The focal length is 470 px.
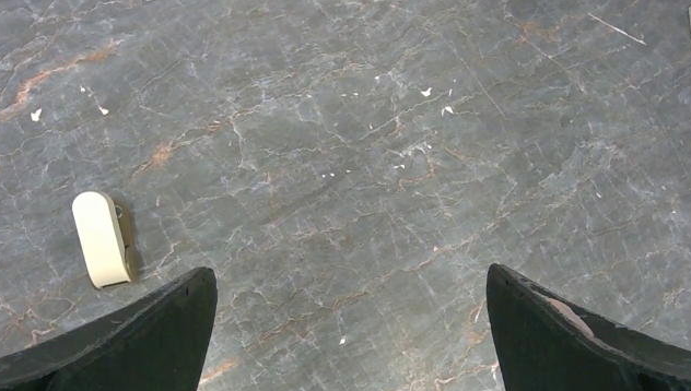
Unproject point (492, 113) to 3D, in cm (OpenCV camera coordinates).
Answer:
(13.4, -7.5, 43.2)

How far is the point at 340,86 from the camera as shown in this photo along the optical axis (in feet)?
1.356

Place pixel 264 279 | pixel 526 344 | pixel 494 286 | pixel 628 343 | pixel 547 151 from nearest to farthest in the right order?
pixel 628 343 → pixel 526 344 → pixel 494 286 → pixel 264 279 → pixel 547 151

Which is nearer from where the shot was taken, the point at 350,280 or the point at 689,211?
the point at 350,280

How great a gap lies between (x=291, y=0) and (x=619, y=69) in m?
0.329

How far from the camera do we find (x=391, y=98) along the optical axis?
41.8 cm

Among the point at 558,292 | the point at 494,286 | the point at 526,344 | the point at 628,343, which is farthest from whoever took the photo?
the point at 558,292

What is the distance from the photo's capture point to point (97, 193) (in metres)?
0.308

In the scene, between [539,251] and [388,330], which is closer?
[388,330]

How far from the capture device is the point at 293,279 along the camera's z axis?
359 millimetres

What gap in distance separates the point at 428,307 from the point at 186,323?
10.82 inches

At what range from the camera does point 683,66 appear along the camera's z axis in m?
0.488

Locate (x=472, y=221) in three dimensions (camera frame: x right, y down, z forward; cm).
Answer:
(10.8, 2.2, 39.7)

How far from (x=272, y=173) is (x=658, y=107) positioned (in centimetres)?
38.7

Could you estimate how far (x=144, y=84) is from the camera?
0.385 meters

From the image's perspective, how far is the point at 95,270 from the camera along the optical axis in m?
0.308

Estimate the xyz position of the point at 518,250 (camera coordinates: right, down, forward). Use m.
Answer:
(0.147, 0.047, 0.397)

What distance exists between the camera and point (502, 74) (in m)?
0.446

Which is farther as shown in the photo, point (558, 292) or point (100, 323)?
point (558, 292)

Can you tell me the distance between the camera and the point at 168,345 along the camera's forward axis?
0.110 m

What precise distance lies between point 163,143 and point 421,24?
0.836 ft

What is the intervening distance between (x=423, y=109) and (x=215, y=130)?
0.585 feet

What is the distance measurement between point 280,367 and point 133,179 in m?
0.179
